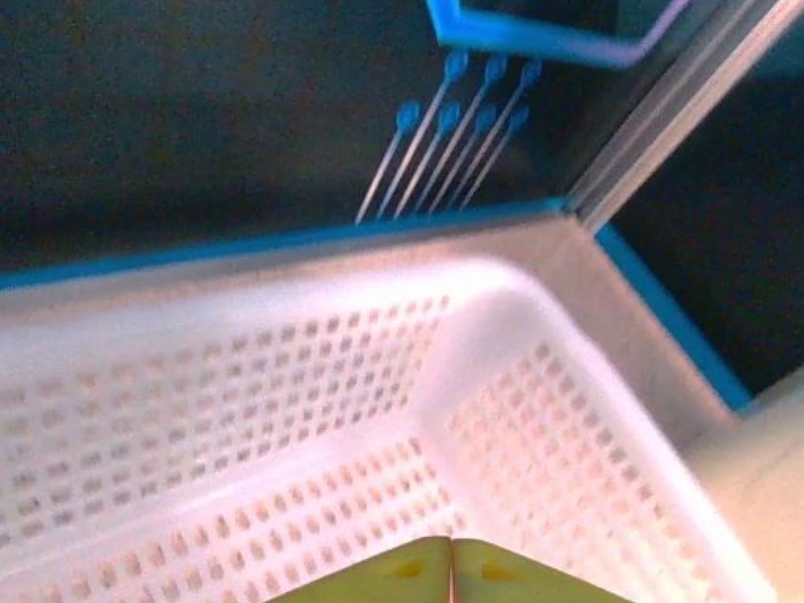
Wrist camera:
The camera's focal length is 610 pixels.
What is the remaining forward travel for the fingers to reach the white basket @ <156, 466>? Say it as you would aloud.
Thirteen centimetres
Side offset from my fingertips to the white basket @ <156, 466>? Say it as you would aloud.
Left by twelve centimetres
